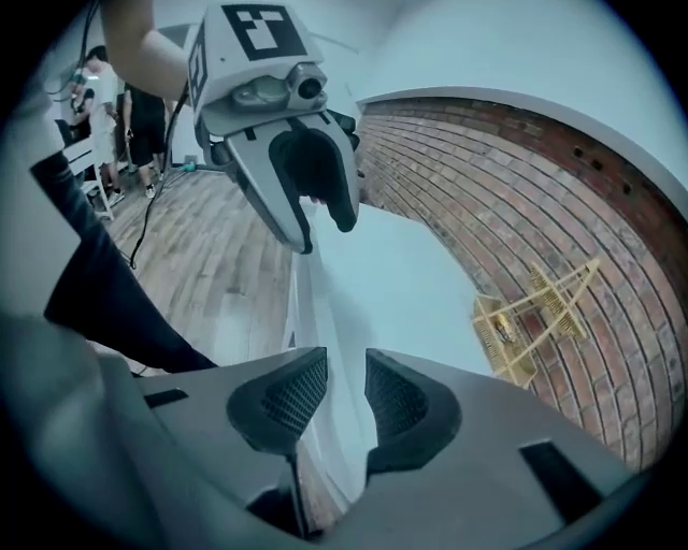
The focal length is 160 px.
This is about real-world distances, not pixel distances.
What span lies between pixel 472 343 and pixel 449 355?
0.338 feet

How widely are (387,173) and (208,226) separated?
1.551 metres

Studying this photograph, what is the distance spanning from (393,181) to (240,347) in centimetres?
138.8

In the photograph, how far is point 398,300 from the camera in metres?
0.320

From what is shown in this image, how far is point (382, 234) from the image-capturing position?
0.496 m

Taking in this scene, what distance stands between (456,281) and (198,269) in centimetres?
142.5

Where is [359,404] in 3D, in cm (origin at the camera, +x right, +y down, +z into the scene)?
(1.7, 16.4, 16.9)

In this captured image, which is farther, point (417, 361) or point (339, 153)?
point (339, 153)

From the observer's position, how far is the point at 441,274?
471 mm

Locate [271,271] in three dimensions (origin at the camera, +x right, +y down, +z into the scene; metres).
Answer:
(-0.542, -0.004, 1.130)

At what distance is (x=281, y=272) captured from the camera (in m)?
1.161

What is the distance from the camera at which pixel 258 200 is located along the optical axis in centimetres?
9.4

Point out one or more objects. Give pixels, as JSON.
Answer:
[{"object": "yellow wire basket", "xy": [516, 334]}]

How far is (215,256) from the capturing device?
3.312 feet

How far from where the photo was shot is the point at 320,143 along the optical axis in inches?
4.73

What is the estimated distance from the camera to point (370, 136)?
4.496ft

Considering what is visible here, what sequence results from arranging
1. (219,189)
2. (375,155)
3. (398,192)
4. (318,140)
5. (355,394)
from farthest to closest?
1. (219,189)
2. (375,155)
3. (398,192)
4. (355,394)
5. (318,140)

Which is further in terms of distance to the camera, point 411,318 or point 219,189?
point 219,189
